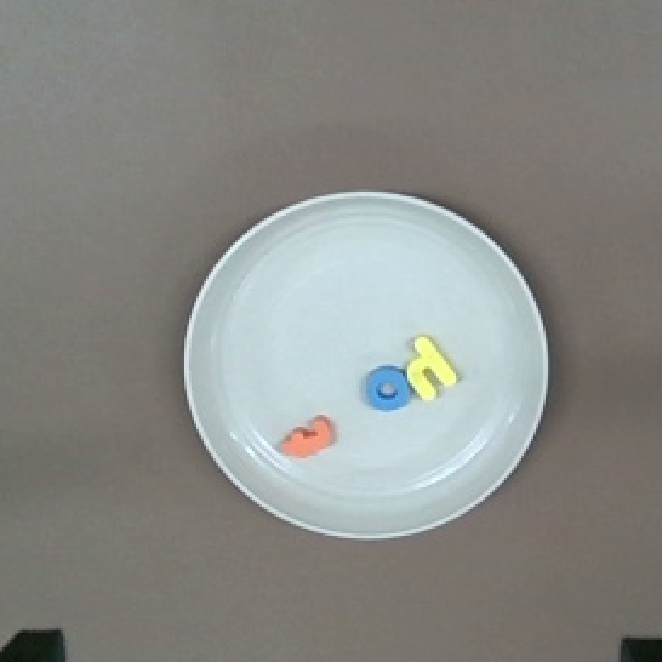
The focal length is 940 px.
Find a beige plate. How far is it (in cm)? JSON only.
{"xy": [243, 440], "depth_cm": 53.7}
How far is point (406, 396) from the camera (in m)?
0.533
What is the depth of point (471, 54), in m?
0.494
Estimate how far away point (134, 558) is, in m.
0.568
